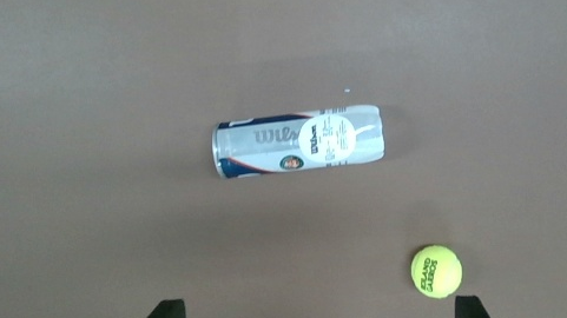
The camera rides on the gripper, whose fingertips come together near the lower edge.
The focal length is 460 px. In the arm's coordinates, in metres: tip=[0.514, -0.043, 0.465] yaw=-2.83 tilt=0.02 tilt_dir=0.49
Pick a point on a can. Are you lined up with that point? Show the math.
Can: at (342, 136)
Spot straight below the gripper: (346, 147)
Offset right in the picture ≈ -0.005 m
Offset up in the picture ≈ 0.014 m
Picture right, in the arm's axes = (cos(yaw), sin(yaw)) = (cos(-2.83), sin(-2.83)) = (-0.952, -0.307)
Picture up, in the arm's axes = (-sin(yaw), cos(yaw)) = (0.307, -0.952)
Move = offset right · picture right + offset up · picture up = -0.005 · (-0.952, -0.307) + 0.014 · (0.307, -0.952) = (0.009, -0.012) m
Target = tip + move = (0.514, -0.043) + (0.009, -0.012) = (0.523, -0.055) m
Distance to move = √(0.009² + (-0.012)²) = 0.015 m
Lined up (within 0.02 m)? 0.015 < 0.02, so yes
